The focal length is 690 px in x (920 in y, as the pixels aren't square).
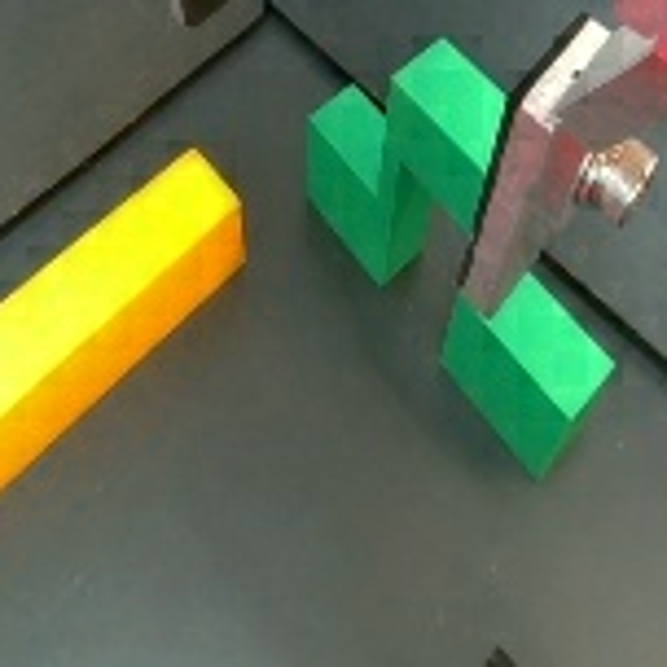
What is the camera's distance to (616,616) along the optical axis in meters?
0.291

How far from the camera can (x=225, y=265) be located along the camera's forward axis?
340 mm

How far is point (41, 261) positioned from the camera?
34.4 centimetres

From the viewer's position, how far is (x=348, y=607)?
28.5 centimetres

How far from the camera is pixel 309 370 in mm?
328

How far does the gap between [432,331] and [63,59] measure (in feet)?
0.704

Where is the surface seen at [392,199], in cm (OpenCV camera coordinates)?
(2.6, -4.6, 31.1)

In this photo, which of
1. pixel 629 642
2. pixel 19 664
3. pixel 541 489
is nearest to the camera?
pixel 19 664

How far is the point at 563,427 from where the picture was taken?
0.923ft

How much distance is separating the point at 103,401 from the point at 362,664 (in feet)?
0.469

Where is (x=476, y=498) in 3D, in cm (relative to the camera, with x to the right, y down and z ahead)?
(6.1, 5.3, 30.8)

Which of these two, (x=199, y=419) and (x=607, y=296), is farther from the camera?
(x=607, y=296)

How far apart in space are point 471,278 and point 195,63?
303mm

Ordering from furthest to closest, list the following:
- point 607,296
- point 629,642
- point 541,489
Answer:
point 607,296, point 541,489, point 629,642

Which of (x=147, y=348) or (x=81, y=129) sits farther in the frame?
(x=81, y=129)

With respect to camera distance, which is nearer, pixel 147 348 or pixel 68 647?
pixel 68 647

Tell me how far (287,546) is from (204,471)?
44mm

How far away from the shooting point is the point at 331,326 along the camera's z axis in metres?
0.339

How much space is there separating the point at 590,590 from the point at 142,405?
20.1 centimetres

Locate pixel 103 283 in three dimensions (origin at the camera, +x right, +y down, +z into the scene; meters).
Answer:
(-0.102, -0.017, 0.297)

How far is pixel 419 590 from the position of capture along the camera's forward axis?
0.290 m

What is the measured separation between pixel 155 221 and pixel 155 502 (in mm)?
94

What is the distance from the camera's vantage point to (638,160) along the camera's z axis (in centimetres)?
12.0
